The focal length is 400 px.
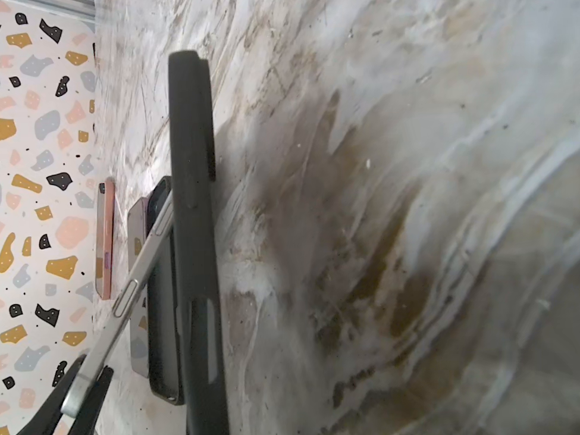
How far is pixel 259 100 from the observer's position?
19.9 centimetres

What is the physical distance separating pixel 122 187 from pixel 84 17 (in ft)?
1.60

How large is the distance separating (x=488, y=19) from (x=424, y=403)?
9.3 cm

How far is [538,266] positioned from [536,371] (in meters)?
0.02

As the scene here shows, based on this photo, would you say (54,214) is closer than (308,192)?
No

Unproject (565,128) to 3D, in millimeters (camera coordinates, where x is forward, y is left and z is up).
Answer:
(95, -55, 16)

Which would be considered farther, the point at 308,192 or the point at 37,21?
the point at 37,21

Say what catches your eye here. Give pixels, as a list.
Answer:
- case [190,204]

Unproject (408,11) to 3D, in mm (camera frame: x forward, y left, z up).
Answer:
(130, -33, 56)

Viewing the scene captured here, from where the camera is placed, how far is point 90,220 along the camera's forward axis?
71.0 cm

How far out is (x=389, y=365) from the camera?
12.5 centimetres

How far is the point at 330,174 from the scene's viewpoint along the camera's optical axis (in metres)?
0.15

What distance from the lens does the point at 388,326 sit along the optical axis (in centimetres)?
12.7

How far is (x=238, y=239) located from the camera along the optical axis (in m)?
0.21

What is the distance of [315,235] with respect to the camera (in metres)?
0.16

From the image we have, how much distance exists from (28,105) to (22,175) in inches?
4.96

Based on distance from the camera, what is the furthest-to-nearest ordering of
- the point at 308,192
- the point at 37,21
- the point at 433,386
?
the point at 37,21
the point at 308,192
the point at 433,386

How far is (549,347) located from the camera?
9.3 cm
